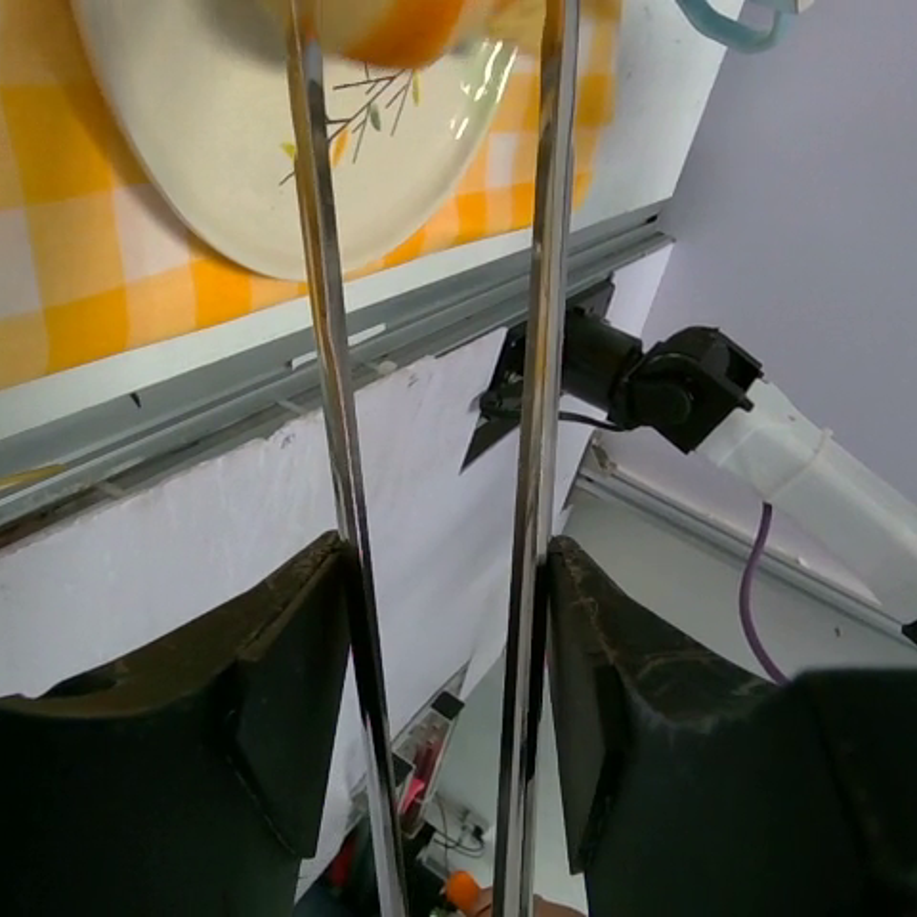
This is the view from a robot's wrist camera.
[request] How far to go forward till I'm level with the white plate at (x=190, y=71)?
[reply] Approximately 0.121 m.
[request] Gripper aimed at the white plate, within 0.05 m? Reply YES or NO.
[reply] NO.
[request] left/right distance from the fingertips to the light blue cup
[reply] 0.134 m to the right.
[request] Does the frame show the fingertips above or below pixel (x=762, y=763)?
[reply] Above.
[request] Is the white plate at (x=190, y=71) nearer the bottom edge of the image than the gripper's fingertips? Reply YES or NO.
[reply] NO.
